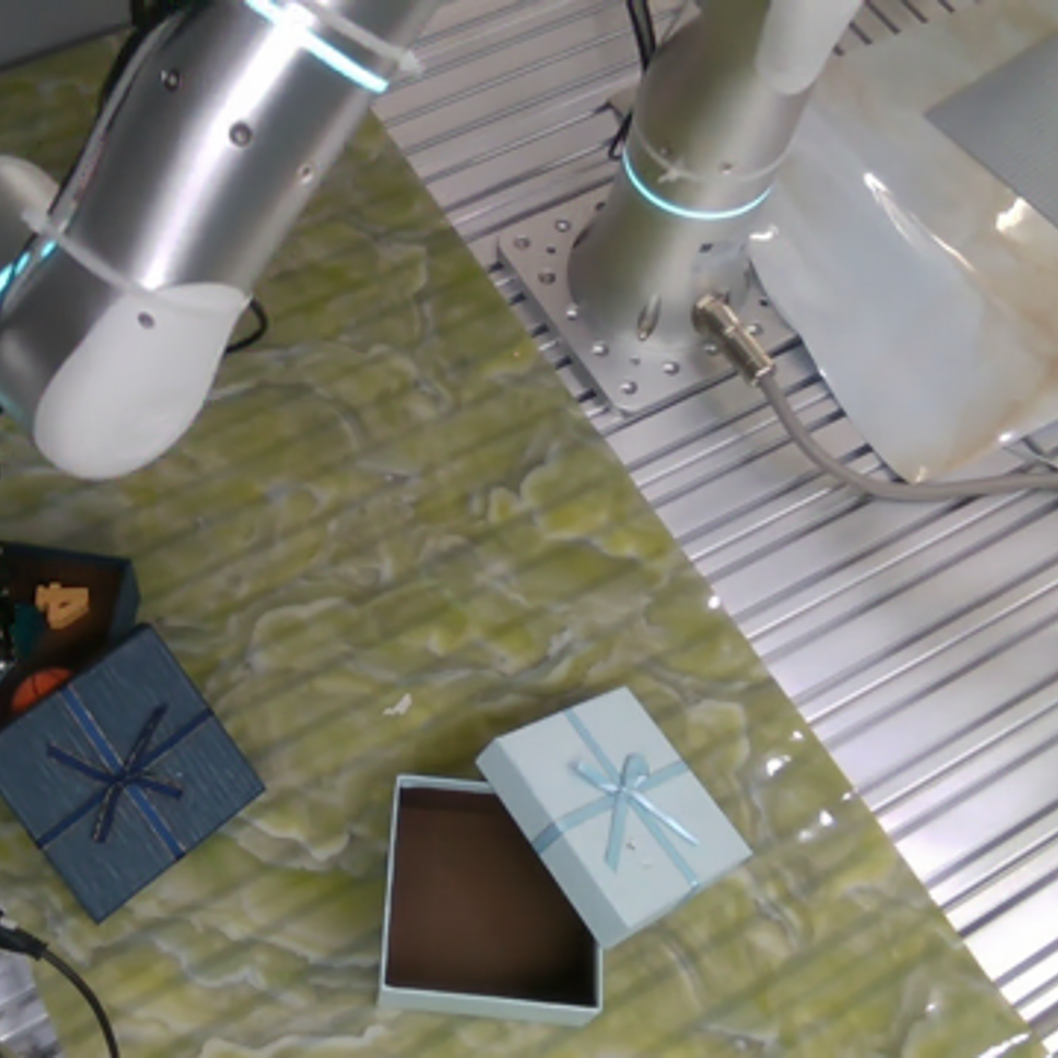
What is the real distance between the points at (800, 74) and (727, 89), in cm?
5.1
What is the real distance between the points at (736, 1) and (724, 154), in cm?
13.8
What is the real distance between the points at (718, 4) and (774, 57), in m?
0.05
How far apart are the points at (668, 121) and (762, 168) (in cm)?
8.6
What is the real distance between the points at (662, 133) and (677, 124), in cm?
1.9
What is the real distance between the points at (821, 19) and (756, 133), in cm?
11.4
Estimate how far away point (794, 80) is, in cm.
96.0
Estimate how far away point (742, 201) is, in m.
1.07
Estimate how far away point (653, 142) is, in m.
1.05
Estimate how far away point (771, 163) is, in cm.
104.6
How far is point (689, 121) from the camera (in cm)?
100.6
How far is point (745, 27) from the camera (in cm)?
91.5
